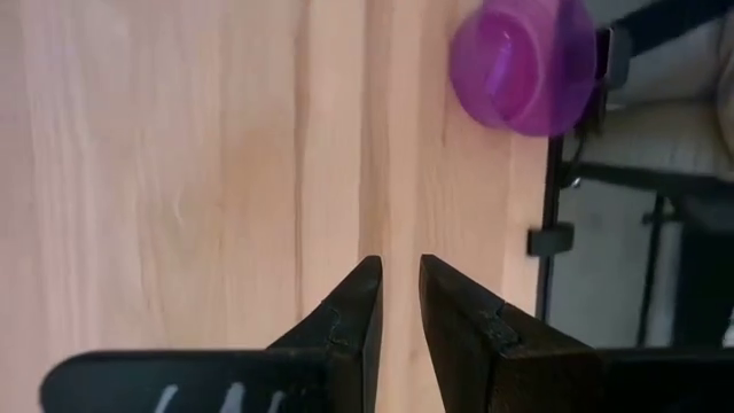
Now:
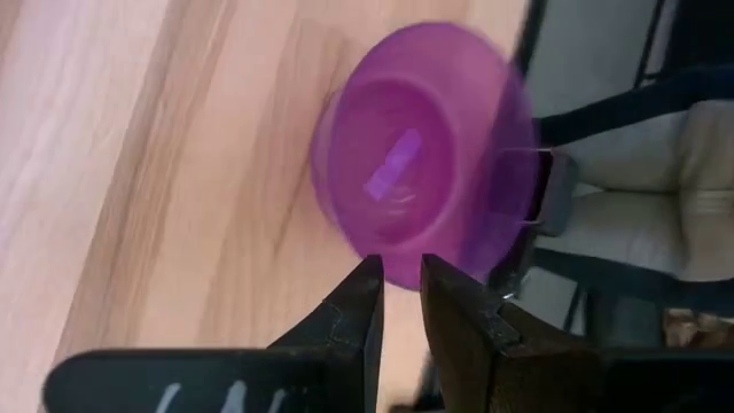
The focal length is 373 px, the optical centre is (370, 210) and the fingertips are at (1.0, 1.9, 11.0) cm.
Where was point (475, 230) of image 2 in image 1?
[558, 100]
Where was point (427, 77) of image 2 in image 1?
[508, 7]
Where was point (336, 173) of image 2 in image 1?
[464, 82]
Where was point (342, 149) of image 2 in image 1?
[468, 68]
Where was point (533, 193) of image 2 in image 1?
[597, 61]
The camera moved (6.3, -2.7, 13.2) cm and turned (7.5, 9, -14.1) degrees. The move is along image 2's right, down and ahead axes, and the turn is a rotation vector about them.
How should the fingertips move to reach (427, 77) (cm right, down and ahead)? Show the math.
Match in image 1: (508, 7)
Lens distortion: too large to triangulate
Depth by eye ≈ 19.3 cm
Right of the camera = (x - centre x) * depth / focal length = (427 - 370) * 19.3 / 373 = 2.9 cm
Down from the camera = (y - centre y) * depth / focal length = (77 - 210) * 19.3 / 373 = -6.9 cm
Offset = (right, down, depth) - fingertips = (2.9, -6.9, 19.3) - (1.0, 1.9, 11.0) = (1.9, -8.8, 8.3) cm
Would closing now pinch that exact spot? no
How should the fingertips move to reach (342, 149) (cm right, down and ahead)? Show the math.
Match in image 1: (468, 68)
Lens distortion: small
Corrected for the turn = (468, 68) rotated by (-7.5, -9, 14.1) degrees = (429, 144)
Shift in x = 429 - 342 = 87 px
Pixels from centre = 429 - 370 = 59 px
Depth = (focal length * move right - pixels from centre * move ahead) / shift = (373 * 6.3 - 59 * 13.2) / 87 = (2349.9 - 778.8) / 87 = 1571.1 / 87 = 18.1 cm
Right of the camera = (x - centre x) * depth / focal length = (342 - 370) * 18.1 / 373 = -1.4 cm
Down from the camera = (y - centre y) * depth / focal length = (149 - 210) * 18.1 / 373 = -3.0 cm
Offset = (right, down, depth) - fingertips = (-1.4, -3.0, 18.1) - (1.0, 1.9, 11.0) = (-2.4, -4.9, 7.1) cm
Would closing now pinch that exact spot? no
